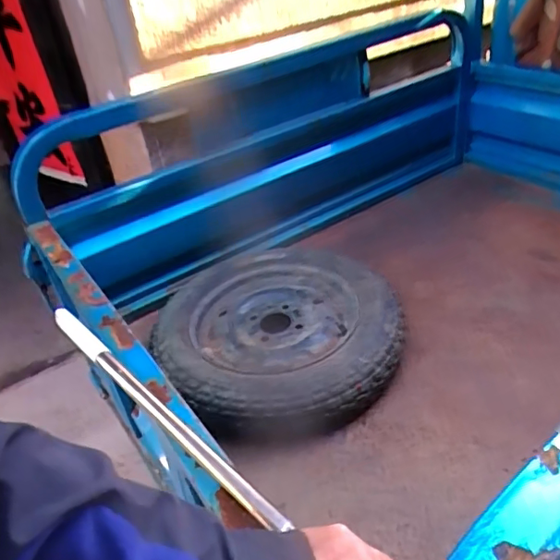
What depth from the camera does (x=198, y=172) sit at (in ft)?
3.617

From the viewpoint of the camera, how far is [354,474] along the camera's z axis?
2.609ft

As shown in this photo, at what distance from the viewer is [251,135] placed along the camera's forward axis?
1171 millimetres

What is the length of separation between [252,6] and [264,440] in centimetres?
102.9

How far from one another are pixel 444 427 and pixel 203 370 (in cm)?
41.1

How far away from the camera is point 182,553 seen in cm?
32.3

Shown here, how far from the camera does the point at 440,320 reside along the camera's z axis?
107.4 cm

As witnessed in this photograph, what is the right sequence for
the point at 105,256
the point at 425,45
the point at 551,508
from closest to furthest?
the point at 551,508, the point at 105,256, the point at 425,45

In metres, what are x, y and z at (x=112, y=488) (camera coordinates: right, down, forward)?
(-0.100, 0.125, 0.317)

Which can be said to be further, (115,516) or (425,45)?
(425,45)

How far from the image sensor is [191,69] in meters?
1.297

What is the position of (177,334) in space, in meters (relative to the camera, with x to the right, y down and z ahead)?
(-0.192, 0.102, 0.997)

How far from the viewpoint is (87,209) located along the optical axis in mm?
1039

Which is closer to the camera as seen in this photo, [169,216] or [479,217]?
[169,216]

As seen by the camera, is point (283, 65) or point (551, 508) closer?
point (551, 508)

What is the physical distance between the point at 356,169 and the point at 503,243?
0.388 m

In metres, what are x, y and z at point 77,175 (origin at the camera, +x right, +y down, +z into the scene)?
(-0.724, -0.374, 1.886)

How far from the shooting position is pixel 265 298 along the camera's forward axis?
1.083m

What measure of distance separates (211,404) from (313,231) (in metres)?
0.617

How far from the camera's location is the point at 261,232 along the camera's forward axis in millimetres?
1277

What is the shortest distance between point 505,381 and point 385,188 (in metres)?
0.666

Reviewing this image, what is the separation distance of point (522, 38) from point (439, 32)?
235mm

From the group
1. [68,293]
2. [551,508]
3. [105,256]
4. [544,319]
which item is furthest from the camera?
[105,256]
